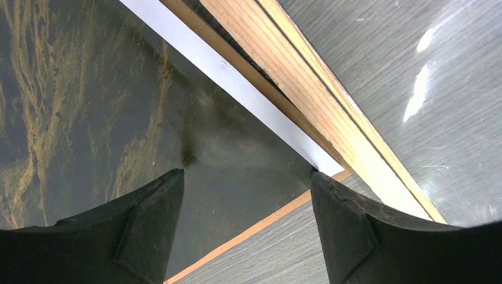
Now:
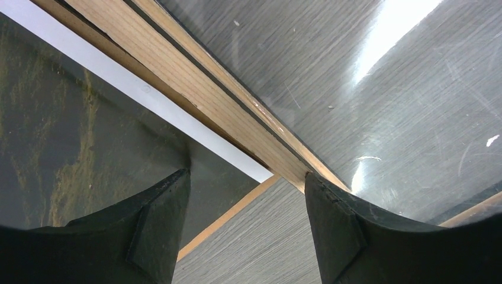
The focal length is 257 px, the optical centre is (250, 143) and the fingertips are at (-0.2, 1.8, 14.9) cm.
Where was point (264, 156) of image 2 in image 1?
[341, 147]
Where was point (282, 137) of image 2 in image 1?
[363, 129]
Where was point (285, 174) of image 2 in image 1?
[362, 170]
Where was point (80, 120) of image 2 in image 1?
[152, 95]
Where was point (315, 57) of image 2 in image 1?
[416, 38]
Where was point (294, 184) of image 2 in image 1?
[369, 184]
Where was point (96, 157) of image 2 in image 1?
[163, 135]
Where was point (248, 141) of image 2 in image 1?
[327, 130]
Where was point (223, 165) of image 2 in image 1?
[290, 155]
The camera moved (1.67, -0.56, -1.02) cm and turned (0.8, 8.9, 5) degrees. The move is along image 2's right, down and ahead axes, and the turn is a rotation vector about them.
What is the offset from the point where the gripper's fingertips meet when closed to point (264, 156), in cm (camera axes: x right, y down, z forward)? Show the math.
Match in image 1: (341, 147)
Lens distortion: small
With the camera's turn undone = (341, 147) rotated by (-0.8, -8.9, -5) degrees = (298, 144)
Disparity in x = 298 - 264 = 34 px
Pixels from centre = 298 - 250 = 48 px
Depth = (focal length * move right - pixels from centre * move ahead) / disparity = (257 * 1.67 - 48 * (-1.02)) / 34 = (429.19 - (-48.96)) / 34 = 478.15 / 34 = 14.1 cm
Right of the camera = (x - centre x) * depth / focal length = (264 - 250) * 14.1 / 257 = 0.8 cm
Down from the camera = (y - centre y) * depth / focal length = (156 - 143) * 14.1 / 257 = 0.7 cm
Offset = (right, down, depth) - fingertips = (0.8, 0.7, 14.1) - (-0.2, 1.8, 14.9) = (1.0, -1.1, -0.8) cm
Between the fingers? maybe
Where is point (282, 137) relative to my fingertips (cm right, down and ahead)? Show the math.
Match in image 1: (363, 129)
Lens distortion: small
With the camera's turn undone = (363, 129) rotated by (-0.8, -8.9, -5) degrees = (317, 126)
Disparity in x = 317 - 282 = 35 px
Pixels from centre = 317 - 250 = 67 px
Depth = (focal length * move right - pixels from centre * move ahead) / disparity = (257 * 1.67 - 67 * (-1.02)) / 35 = (429.19 - (-68.34)) / 35 = 497.53 / 35 = 14.2 cm
Right of the camera = (x - centre x) * depth / focal length = (282 - 250) * 14.2 / 257 = 1.8 cm
Down from the camera = (y - centre y) * depth / focal length = (137 - 143) * 14.2 / 257 = -0.3 cm
Offset = (right, down, depth) - fingertips = (1.8, -0.3, 14.2) - (-0.2, 1.8, 14.9) = (2.0, -2.1, -0.7) cm
Between the fingers? no
